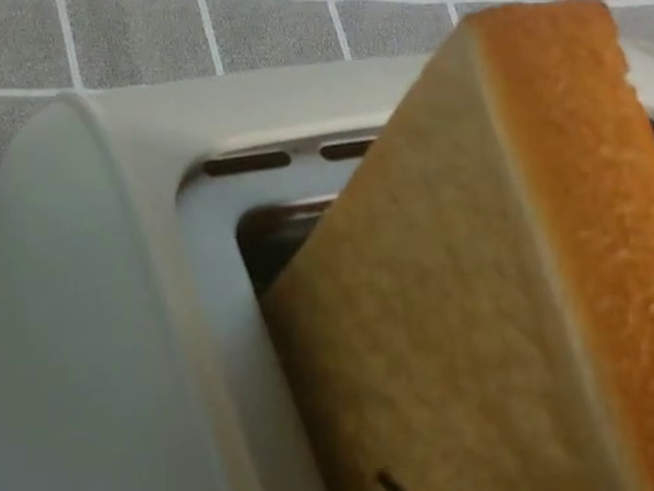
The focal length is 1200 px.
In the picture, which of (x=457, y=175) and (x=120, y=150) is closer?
(x=457, y=175)

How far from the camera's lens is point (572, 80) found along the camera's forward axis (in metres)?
0.124

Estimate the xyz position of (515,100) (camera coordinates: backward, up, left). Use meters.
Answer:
(-0.122, 0.015, -0.019)

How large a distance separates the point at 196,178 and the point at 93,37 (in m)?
0.233

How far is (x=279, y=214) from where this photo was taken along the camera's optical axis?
6.83 inches

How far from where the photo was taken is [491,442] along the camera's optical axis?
12.7cm

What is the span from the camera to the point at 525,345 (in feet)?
0.396

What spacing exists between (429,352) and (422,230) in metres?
0.014

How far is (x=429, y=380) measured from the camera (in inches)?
5.39

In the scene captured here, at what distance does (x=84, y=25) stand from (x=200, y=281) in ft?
0.813

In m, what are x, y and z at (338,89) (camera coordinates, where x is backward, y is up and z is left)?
(-0.186, 0.024, -0.002)

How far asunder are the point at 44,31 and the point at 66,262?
0.707ft

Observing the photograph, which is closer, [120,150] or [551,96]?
[551,96]

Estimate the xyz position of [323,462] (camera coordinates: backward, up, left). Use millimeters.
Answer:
(-159, -29, 1)

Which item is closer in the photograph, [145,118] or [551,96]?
[551,96]

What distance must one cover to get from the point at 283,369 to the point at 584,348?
0.059 metres

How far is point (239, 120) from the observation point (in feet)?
0.570

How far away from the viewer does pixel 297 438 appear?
0.502ft

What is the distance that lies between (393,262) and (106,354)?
0.051 metres

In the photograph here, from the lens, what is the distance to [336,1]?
44.7 centimetres

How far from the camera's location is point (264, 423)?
151mm
